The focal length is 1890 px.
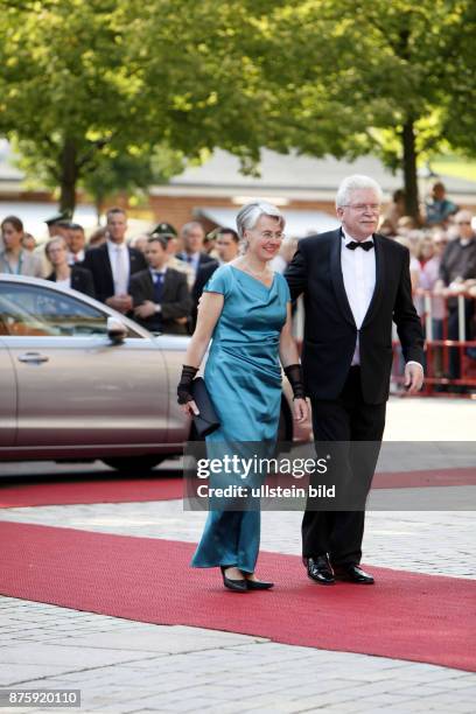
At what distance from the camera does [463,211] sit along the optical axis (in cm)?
2241

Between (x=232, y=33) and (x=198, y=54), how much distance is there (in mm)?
1427

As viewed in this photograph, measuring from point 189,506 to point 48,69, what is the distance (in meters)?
19.3

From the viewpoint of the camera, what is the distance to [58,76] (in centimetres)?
3064

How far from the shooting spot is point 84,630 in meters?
7.83

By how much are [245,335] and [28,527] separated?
10.1 feet

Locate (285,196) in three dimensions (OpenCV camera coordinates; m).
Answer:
(1.56, -5.30, 62.34)

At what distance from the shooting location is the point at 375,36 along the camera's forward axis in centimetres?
3434

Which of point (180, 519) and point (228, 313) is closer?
point (228, 313)

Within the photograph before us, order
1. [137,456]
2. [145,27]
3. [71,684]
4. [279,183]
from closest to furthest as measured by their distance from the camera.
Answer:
[71,684], [137,456], [145,27], [279,183]

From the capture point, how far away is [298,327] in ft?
80.3

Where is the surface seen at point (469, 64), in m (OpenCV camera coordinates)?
(4.11, -5.19, 33.53)

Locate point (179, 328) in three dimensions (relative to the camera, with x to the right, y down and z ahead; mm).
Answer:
(-545, -264, 17469)

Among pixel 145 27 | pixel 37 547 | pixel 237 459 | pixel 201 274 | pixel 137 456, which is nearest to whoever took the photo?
pixel 237 459

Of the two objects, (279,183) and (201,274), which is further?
(279,183)

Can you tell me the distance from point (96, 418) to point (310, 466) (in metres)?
5.57

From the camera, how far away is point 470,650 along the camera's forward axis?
7195 mm

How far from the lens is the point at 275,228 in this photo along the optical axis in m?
8.98

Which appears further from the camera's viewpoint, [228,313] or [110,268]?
[110,268]

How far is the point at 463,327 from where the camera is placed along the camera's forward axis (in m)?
22.4

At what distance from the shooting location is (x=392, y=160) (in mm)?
36094

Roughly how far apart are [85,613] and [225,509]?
3.18 feet

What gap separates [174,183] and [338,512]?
53.2m
